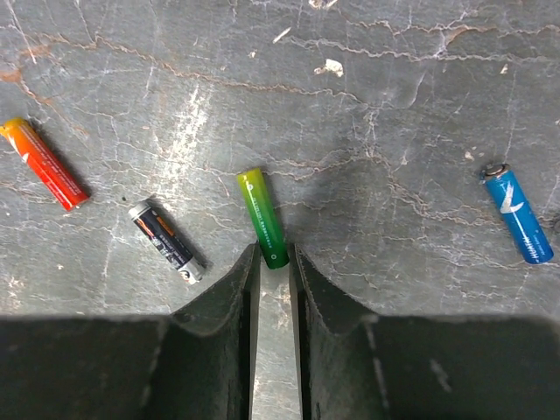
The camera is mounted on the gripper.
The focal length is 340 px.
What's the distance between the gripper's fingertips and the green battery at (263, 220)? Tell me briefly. The gap from the gripper tips to the green battery at (263, 220) is around 1.6 centimeters.
